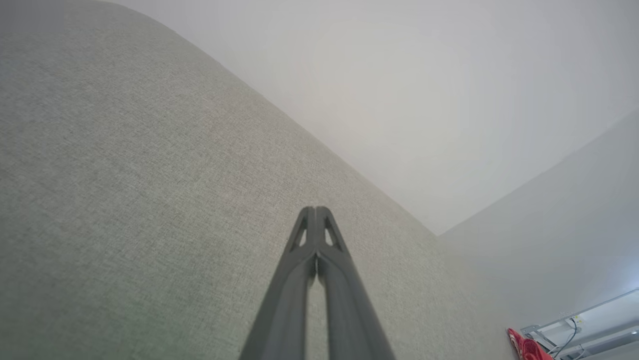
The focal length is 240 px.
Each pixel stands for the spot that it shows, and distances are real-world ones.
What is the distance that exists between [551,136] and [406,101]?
41.6 centimetres

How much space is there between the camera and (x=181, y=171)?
212 mm

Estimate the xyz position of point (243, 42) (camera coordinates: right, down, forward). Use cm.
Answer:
(-18.1, -35.3, 56.5)

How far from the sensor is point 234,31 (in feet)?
1.817

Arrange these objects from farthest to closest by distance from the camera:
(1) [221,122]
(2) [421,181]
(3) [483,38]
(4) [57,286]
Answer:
(2) [421,181]
(3) [483,38]
(1) [221,122]
(4) [57,286]

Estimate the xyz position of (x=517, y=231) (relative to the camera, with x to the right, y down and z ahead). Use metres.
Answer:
(0.706, 0.144, 0.849)

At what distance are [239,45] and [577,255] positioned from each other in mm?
1348

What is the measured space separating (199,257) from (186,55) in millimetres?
328

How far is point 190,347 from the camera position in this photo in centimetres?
14.7

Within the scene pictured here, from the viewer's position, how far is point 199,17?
21.28 inches

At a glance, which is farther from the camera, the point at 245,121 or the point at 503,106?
the point at 503,106

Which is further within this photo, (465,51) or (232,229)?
(465,51)

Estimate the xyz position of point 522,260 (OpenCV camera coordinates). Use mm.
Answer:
(794, 271, 924)

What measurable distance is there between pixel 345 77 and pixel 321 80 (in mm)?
60

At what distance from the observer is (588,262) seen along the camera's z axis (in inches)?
34.32

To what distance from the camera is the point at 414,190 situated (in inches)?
30.09

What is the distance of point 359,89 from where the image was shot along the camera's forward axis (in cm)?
60.8

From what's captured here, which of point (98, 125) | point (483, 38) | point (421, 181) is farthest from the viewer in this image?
point (421, 181)

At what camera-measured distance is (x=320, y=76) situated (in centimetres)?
59.8

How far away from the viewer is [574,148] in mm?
647

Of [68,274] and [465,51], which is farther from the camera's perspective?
[465,51]

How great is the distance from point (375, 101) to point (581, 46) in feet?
1.530

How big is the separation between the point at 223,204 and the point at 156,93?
150 millimetres
